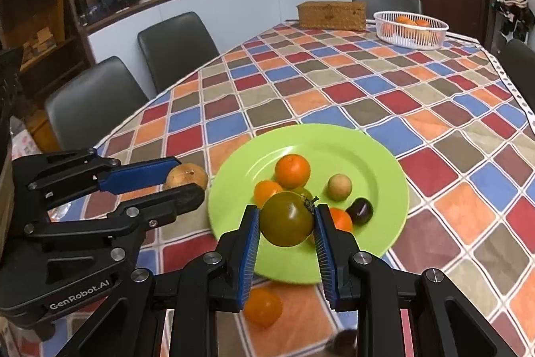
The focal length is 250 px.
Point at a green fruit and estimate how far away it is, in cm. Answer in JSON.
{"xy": [286, 222], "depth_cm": 11.0}
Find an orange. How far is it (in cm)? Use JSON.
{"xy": [292, 170], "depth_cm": 26.3}
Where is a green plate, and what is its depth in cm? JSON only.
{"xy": [332, 150], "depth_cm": 31.6}
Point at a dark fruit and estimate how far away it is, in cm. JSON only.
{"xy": [361, 211], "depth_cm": 22.1}
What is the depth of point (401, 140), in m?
0.329
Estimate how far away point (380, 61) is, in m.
0.561
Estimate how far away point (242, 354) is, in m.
0.147
